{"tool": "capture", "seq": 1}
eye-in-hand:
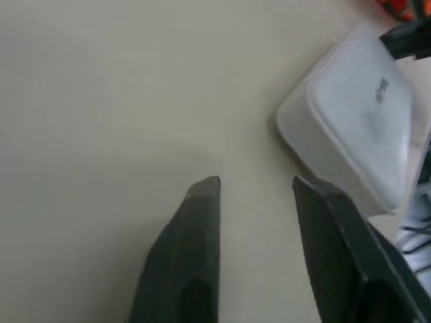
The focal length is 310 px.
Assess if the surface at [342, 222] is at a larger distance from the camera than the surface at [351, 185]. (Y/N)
N.

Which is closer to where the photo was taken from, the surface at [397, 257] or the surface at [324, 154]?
The surface at [397, 257].

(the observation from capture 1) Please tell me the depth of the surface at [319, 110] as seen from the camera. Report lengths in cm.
15.3 centimeters.

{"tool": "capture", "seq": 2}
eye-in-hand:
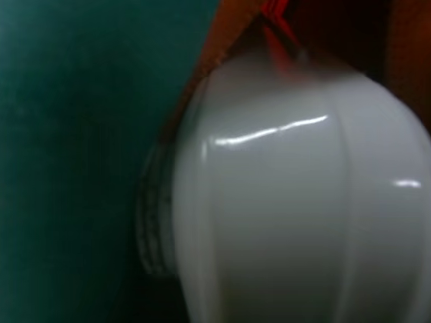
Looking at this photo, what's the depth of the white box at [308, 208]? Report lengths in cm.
5.5 centimeters.

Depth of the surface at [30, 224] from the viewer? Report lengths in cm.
4.3 centimeters.

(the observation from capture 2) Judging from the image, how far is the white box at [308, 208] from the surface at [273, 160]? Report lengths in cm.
1.2 centimeters.

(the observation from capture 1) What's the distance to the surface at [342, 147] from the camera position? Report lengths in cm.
15.4 centimeters.

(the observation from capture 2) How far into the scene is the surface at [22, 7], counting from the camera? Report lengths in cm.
3.7 centimeters.

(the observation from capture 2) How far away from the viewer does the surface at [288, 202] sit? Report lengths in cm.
5.6 centimeters.

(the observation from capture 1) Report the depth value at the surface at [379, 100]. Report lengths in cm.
21.9 centimeters.

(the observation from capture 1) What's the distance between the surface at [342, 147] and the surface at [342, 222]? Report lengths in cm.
9.8 centimeters.

